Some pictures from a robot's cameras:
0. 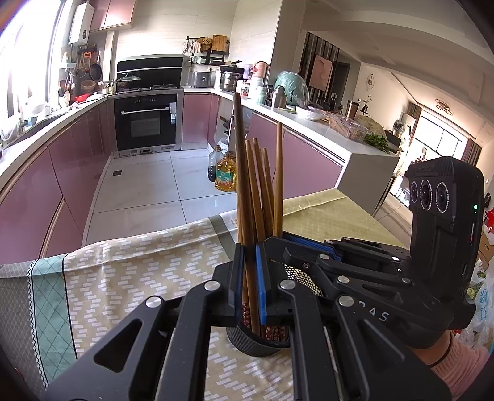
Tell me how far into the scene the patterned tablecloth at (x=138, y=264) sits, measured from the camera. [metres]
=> 0.232 meters
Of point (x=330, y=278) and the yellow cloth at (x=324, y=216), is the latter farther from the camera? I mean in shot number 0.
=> Yep
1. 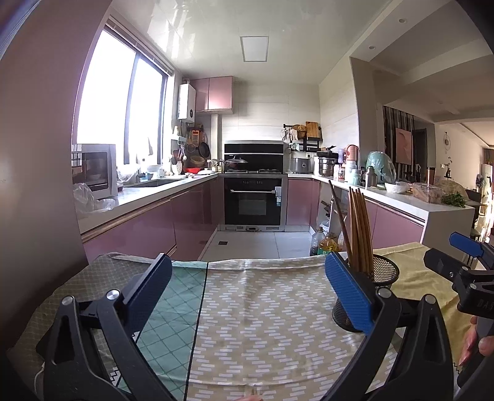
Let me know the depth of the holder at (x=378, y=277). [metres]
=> 0.225 meters
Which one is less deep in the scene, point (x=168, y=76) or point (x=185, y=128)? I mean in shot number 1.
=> Point (x=168, y=76)
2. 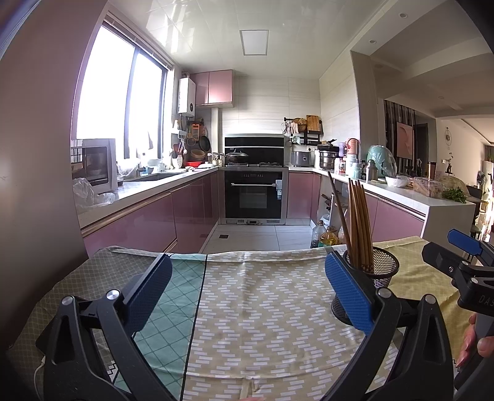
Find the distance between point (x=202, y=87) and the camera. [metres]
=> 2.436 meters
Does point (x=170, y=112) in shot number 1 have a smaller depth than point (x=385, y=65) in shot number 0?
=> Yep
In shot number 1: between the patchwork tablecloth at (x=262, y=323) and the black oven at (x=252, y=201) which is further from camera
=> The black oven
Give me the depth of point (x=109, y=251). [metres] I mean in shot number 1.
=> 0.523 meters
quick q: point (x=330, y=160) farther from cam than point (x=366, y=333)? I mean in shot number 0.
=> Yep
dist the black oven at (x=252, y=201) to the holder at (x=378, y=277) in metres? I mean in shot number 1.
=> 2.276 meters
